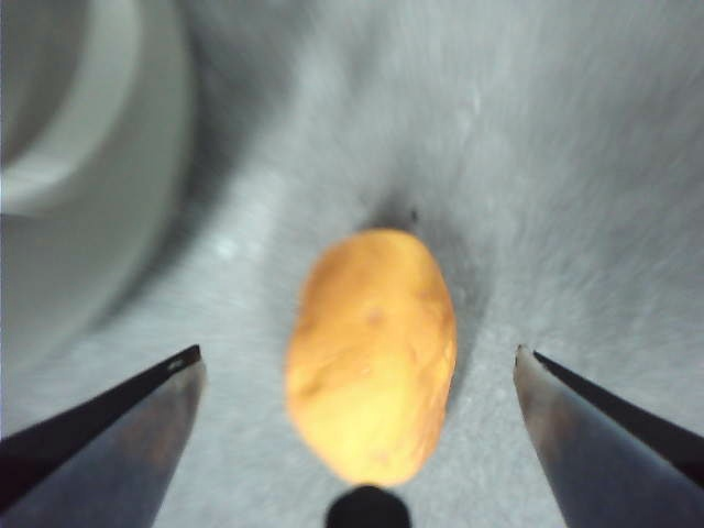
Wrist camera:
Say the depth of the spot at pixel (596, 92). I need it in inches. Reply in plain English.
About 8.5 in.

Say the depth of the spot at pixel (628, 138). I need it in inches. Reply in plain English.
About 8.4 in.

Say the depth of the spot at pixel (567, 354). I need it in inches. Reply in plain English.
About 8.3 in.

